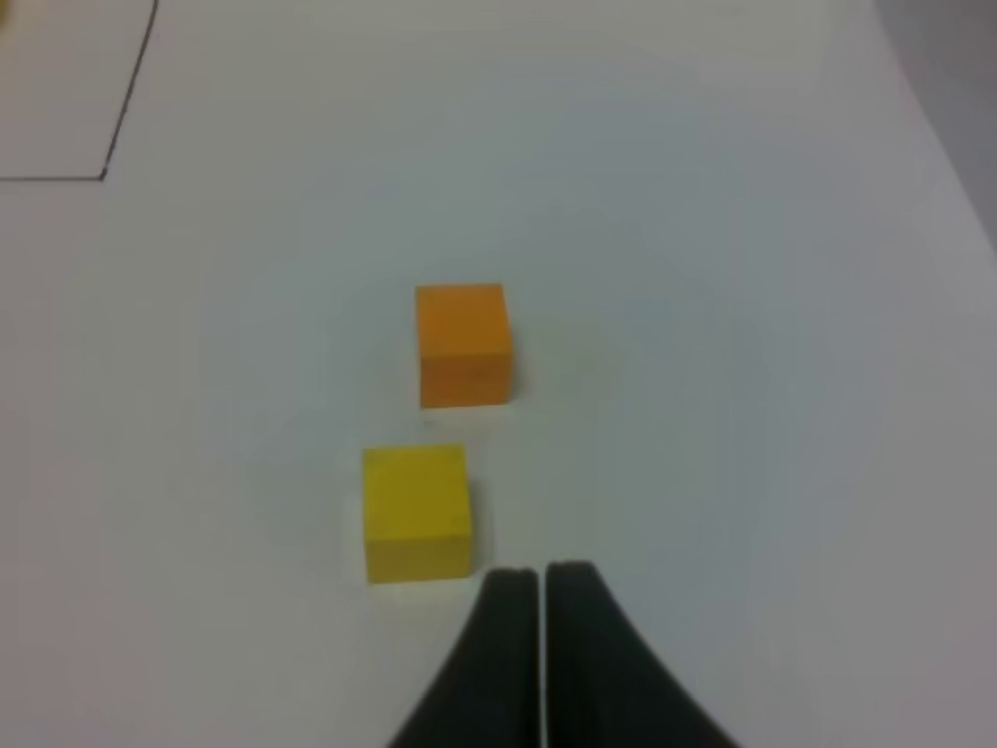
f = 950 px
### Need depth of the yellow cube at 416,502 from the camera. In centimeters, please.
36.0 centimeters

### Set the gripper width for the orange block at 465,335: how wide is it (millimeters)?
40 millimeters

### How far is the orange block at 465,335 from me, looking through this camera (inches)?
16.2 inches

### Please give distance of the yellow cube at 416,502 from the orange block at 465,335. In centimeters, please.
8.6 centimeters

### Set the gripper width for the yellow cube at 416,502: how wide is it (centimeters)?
3.9 centimeters

